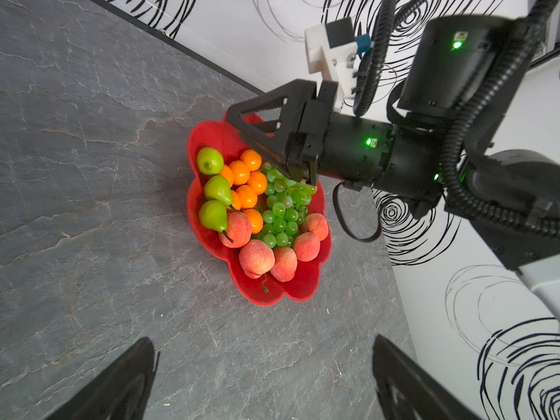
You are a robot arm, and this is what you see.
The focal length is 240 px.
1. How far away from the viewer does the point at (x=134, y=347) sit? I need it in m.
0.082 metres.
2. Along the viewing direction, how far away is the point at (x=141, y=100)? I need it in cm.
27.6 centimetres.
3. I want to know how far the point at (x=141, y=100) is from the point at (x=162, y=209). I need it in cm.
13.0 centimetres.
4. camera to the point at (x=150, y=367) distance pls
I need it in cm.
8.7 centimetres.
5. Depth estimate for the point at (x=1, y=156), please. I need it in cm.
17.3 centimetres.
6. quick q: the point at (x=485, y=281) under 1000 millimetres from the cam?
Yep.
